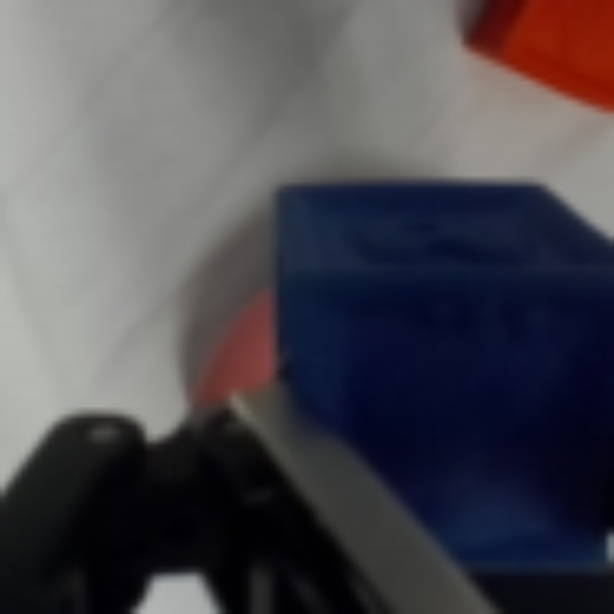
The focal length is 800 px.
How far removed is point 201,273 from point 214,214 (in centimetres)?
3.0

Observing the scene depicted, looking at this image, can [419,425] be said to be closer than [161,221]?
Yes

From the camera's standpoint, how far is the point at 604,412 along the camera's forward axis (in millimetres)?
122

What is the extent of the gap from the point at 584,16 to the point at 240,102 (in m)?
0.144

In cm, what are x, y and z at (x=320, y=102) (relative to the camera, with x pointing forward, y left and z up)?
(35.1, -0.6, 9.1)

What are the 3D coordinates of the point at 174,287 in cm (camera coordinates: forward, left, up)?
(37.6, 6.3, 1.0)

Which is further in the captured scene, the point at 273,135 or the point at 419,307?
the point at 273,135

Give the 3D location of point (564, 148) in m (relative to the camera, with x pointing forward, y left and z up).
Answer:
(0.365, -0.117, 0.073)

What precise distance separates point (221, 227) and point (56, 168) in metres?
0.079

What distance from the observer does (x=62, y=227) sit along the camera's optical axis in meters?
0.362

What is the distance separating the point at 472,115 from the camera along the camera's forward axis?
1.173 ft

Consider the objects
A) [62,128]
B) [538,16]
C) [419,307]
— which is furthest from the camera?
[62,128]

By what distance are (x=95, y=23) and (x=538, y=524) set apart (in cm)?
28.8

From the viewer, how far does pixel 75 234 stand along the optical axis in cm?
36.4

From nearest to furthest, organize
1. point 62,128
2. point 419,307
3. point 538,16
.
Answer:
point 419,307 < point 538,16 < point 62,128

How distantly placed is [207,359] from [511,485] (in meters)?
0.277

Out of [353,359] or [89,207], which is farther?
[89,207]

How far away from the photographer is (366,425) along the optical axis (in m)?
0.120

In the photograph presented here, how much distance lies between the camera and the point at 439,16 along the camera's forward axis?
34.2 centimetres

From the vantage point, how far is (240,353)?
345 millimetres

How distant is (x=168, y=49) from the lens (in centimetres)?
33.9

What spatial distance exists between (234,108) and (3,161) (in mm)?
107

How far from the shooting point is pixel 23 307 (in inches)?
14.74
